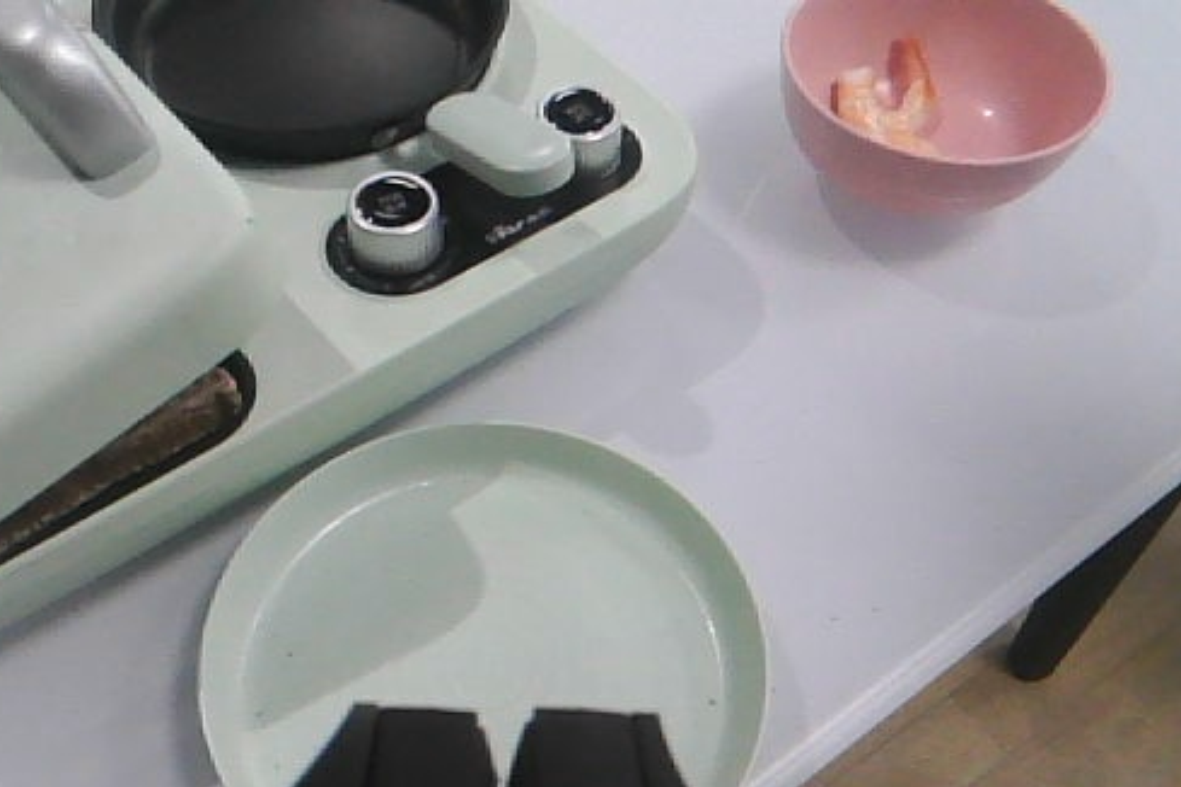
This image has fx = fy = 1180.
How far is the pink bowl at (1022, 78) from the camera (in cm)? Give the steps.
Actual size ≈ 12.8 cm
Edge pixels: (786, 106), (1104, 106)
Apparent size = 1104 - 786 = 318 px
Distance = focal length * actual size / apparent size = 1180 * 12.8 / 318 = 47.5 cm
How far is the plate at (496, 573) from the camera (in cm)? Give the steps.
Actual size ≈ 18.3 cm
Edge pixels: (206, 624), (759, 621)
Apparent size = sqrt((759 - 206)^2 + (624 - 621)^2) = 553 px
Distance = focal length * actual size / apparent size = 1180 * 18.3 / 553 = 39.0 cm
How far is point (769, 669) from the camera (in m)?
0.386
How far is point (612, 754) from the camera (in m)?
0.106
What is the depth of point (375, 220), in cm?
40.7
